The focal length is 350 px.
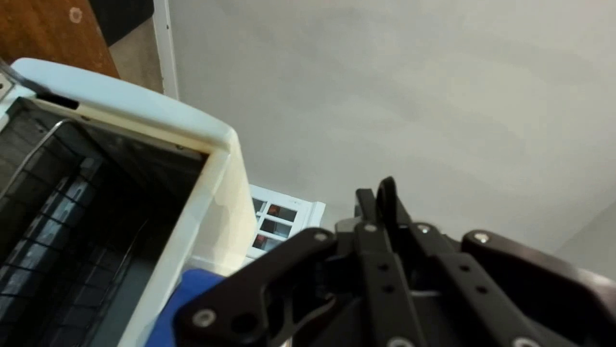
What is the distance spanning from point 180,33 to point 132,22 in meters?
0.22

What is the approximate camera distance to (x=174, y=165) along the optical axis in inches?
11.40

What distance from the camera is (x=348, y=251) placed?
12.2 centimetres

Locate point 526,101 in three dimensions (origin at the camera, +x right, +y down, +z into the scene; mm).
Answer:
(948, -322, 1553)

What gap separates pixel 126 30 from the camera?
163.8 cm

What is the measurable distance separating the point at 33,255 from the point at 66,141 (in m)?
0.10

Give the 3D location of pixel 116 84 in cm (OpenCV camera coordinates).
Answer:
(-14.3, -6.6, 26.1)

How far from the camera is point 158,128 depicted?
0.26 meters

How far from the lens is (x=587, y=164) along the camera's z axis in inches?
66.02

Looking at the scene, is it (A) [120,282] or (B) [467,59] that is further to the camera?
(B) [467,59]

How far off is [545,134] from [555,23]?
1.684 feet

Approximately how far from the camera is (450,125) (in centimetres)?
171.5

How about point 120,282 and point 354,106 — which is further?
point 354,106

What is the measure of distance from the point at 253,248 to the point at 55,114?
186.0 centimetres

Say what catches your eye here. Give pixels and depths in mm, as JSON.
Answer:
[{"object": "pale wall", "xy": [409, 97], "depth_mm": 1668}]

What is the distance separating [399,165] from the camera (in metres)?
1.94

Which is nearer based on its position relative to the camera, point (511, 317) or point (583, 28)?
point (511, 317)

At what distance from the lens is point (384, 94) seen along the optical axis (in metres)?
1.69
